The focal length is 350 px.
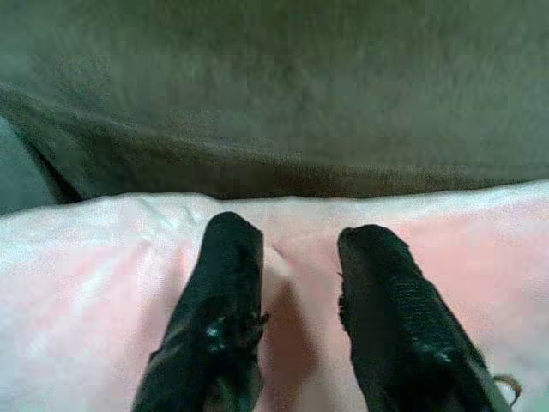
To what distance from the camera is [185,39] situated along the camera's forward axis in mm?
169

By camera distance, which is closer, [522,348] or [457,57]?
[522,348]

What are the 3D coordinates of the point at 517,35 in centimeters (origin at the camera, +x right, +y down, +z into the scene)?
(11.0, -7.6, 15.7)

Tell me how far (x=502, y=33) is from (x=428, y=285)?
0.15 metres

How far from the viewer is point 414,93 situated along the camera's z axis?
15.3 centimetres

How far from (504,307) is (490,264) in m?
0.02

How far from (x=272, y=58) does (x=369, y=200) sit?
8.1 cm

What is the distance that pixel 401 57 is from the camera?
0.497ft

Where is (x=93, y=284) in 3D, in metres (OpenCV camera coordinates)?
(-0.068, 0.030, 0.130)

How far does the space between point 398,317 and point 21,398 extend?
12.4 centimetres

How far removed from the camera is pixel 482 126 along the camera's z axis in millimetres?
153

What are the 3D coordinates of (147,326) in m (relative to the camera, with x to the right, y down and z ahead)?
(-0.045, 0.043, 0.123)

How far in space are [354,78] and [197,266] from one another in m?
0.12

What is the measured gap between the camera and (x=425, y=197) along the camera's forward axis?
0.527 ft

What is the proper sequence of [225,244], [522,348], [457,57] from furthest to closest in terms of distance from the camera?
[457,57] → [522,348] → [225,244]

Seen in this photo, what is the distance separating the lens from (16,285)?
0.416 feet

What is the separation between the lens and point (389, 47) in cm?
15.2

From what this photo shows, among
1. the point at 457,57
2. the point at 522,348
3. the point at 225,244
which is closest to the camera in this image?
the point at 225,244

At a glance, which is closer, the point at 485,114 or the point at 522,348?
the point at 522,348

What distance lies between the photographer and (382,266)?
74 mm

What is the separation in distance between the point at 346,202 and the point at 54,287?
0.12m

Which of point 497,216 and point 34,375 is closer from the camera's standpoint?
point 34,375

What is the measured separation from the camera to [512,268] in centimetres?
13.4
